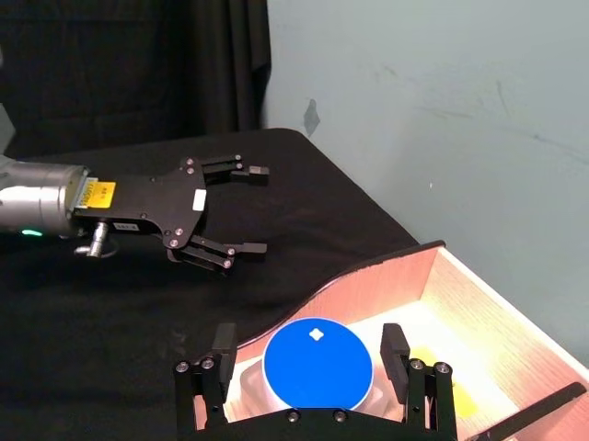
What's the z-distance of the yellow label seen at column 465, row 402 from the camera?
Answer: 216 mm.
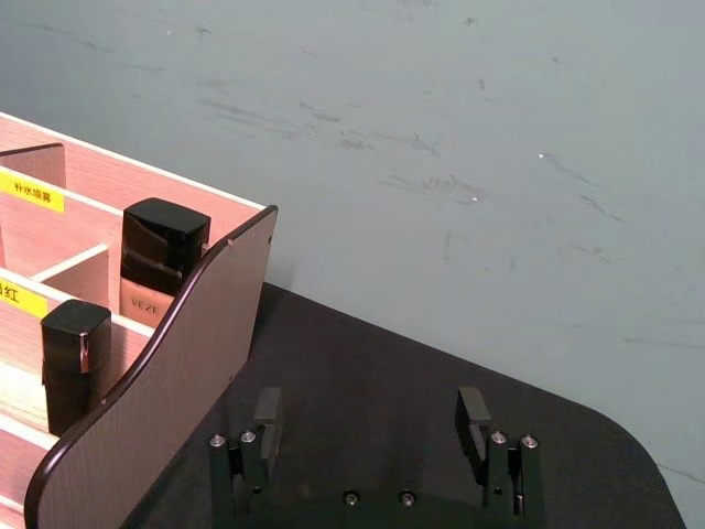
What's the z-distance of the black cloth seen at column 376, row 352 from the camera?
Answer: 406 mm.
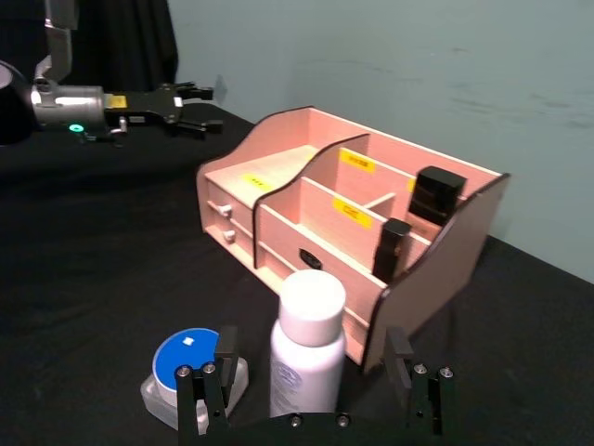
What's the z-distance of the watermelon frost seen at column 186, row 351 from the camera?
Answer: 265 mm.
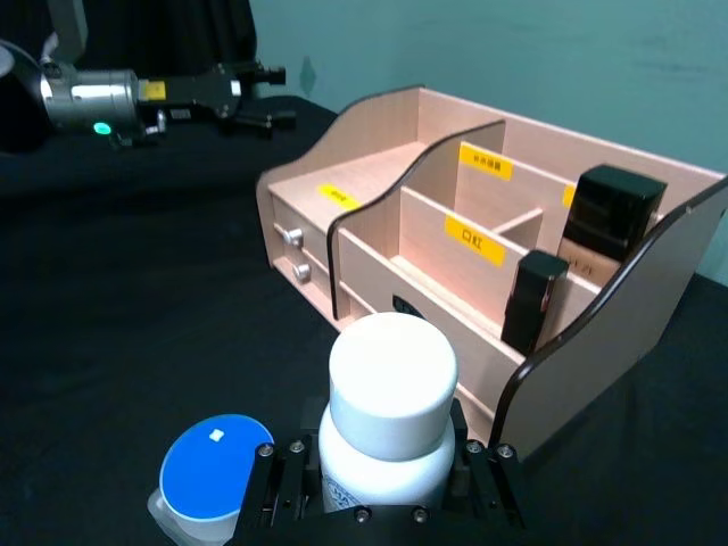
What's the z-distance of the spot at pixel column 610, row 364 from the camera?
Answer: 277 mm.
